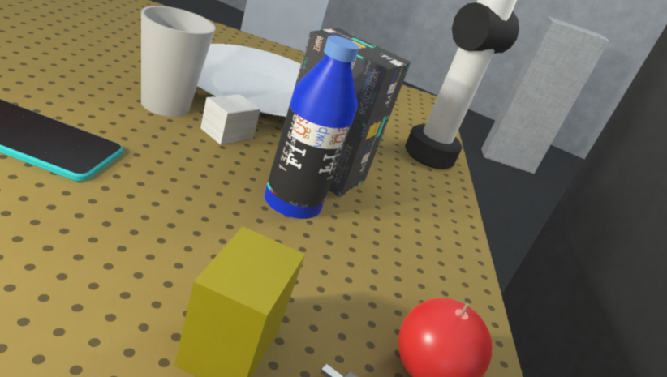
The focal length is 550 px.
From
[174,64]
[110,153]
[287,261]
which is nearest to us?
[287,261]

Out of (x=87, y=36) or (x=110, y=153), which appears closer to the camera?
(x=110, y=153)

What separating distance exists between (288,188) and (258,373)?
20.6cm

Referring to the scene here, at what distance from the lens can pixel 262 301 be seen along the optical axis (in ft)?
1.097

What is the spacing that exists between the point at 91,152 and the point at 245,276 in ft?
0.905

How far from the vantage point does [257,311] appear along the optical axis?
32.7 centimetres

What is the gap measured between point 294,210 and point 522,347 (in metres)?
0.758

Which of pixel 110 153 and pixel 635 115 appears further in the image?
pixel 635 115

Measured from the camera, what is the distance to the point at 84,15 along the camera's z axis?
85.6cm

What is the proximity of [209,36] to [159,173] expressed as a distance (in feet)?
0.587

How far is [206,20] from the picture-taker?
65.7 centimetres

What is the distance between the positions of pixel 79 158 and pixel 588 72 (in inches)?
103.21

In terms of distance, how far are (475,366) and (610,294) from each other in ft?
1.979

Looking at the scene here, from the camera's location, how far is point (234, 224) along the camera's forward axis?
52.1 cm

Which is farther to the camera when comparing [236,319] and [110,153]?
[110,153]

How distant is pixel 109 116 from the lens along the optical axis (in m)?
0.620

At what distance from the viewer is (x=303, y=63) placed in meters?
0.592

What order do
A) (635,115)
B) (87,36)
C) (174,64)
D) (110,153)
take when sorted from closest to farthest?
(110,153), (174,64), (87,36), (635,115)

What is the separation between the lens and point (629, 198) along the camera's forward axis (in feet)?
2.988

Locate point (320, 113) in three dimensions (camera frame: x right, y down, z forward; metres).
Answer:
(-0.012, -0.068, 0.501)

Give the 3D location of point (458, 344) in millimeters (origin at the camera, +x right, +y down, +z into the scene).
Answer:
(88, 110, 385)

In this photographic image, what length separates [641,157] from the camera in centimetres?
91.3

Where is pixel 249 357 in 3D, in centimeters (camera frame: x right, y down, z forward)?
(-5.3, 10.6, 34.5)
